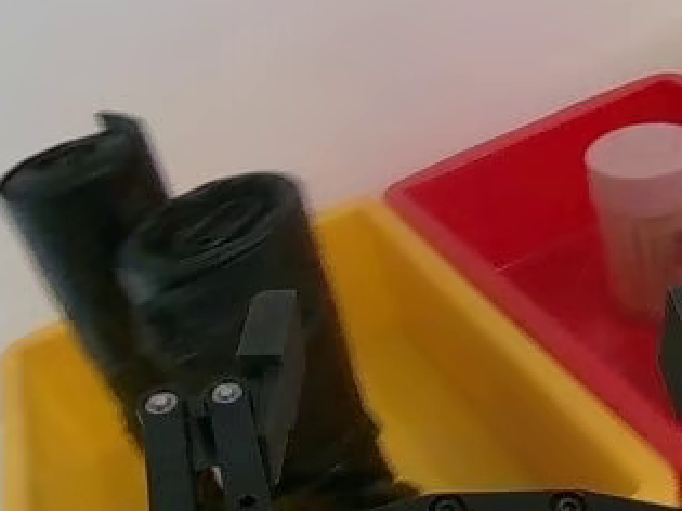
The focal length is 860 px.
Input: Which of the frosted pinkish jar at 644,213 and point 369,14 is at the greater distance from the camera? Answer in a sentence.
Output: The farther one is point 369,14.
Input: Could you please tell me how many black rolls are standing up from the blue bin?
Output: Two, but the bin is yellow.
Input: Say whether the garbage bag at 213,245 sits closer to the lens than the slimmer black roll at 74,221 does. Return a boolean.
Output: True
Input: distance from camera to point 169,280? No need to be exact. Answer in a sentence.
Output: The depth is 21 cm.
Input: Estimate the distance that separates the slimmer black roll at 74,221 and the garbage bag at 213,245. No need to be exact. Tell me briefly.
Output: Approximately 8 cm.
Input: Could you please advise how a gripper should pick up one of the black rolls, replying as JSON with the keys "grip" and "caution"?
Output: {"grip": "Close the jaws gently around opposite sides of the roll and lift it straight out.", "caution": "Avoid pulling on the loose outer edge, as the roll could unwind."}
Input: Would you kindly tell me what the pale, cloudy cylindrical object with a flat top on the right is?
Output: It appears to be a translucent plastic jar or container with a lid.
